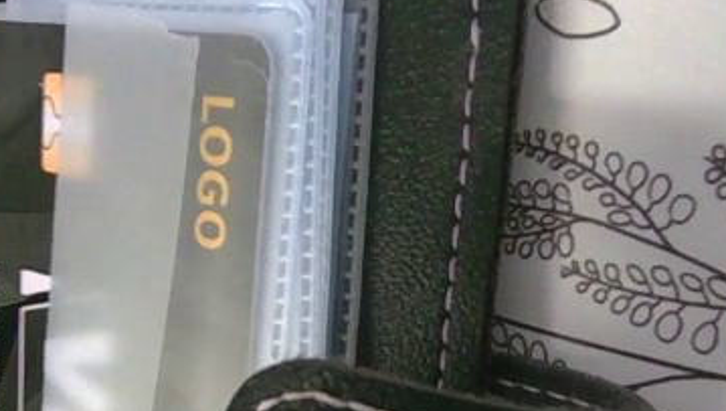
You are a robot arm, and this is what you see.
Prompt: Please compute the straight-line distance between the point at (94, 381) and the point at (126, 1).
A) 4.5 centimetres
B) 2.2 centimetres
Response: A

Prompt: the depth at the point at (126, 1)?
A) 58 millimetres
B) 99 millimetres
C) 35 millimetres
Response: B

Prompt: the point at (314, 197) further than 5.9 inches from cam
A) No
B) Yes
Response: A

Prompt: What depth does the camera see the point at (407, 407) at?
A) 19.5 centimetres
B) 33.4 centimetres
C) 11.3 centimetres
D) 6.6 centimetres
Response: D

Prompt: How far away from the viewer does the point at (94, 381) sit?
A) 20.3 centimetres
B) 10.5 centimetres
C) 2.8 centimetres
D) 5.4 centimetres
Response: B

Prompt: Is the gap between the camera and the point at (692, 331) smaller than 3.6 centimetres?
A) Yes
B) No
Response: B

